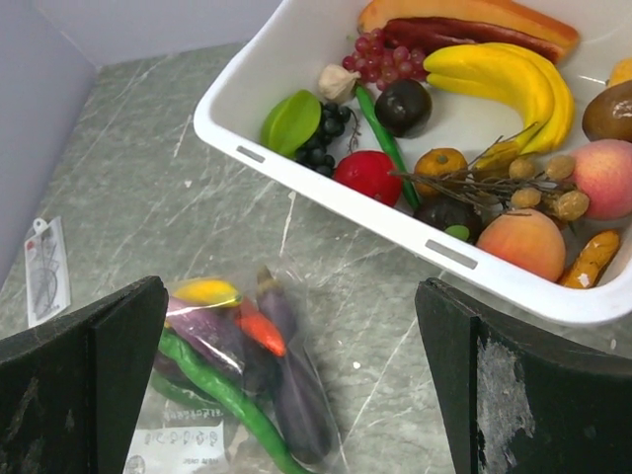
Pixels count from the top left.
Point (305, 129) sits fifty centimetres from the camera.
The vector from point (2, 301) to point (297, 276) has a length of fifty-two centimetres.
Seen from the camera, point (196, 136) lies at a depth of sixty-six centimetres.
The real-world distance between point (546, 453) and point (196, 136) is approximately sixty-six centimetres.
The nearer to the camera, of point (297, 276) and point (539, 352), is point (539, 352).
